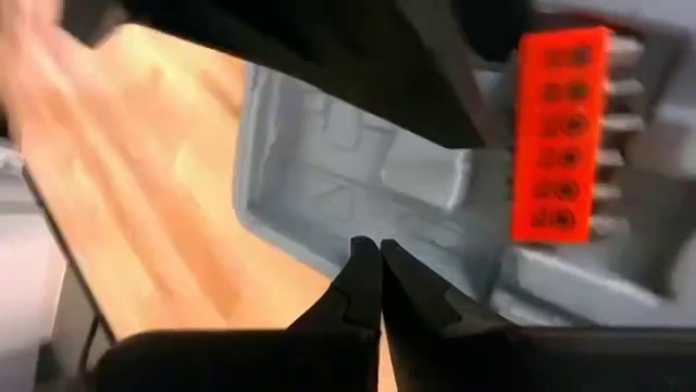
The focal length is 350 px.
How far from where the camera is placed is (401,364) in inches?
3.09

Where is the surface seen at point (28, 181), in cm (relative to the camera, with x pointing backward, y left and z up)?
(-38.6, 35.2, 1.8)

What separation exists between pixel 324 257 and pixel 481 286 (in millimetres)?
70

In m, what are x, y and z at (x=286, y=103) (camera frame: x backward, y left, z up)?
(-0.168, 0.029, 0.044)

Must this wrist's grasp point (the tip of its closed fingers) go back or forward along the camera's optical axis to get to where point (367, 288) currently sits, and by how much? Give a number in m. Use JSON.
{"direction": "back", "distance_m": 0.036}

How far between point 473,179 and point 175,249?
19.0cm

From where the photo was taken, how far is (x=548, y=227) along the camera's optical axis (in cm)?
10.8

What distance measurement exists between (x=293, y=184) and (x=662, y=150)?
0.14m

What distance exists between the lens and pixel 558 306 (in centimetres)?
11.7

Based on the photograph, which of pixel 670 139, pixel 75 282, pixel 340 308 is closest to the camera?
pixel 340 308

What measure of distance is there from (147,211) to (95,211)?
0.297 feet

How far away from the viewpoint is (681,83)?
8.7 centimetres

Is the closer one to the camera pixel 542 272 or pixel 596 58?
pixel 596 58

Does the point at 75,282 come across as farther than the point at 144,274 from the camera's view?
Yes

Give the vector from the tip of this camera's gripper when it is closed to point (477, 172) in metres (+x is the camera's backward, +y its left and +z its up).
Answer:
(-0.017, -0.036, 0.027)

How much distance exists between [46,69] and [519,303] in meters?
0.41

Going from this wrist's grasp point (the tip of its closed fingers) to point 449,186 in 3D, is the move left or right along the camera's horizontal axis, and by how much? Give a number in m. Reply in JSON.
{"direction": "right", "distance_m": 0.028}

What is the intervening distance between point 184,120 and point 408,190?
13.9 centimetres

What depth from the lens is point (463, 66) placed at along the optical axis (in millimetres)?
79

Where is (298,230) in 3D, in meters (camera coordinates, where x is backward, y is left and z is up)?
(-0.175, 0.025, -0.016)

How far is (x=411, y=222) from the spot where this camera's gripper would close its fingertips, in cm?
4.0

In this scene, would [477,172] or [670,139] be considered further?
[477,172]

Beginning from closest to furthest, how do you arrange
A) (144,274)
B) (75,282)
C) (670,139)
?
1. (670,139)
2. (144,274)
3. (75,282)

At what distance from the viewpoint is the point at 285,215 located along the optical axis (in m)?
0.18

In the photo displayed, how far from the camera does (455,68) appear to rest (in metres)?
0.08

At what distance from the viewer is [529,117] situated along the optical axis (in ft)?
0.35

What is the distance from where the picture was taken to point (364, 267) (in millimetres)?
84
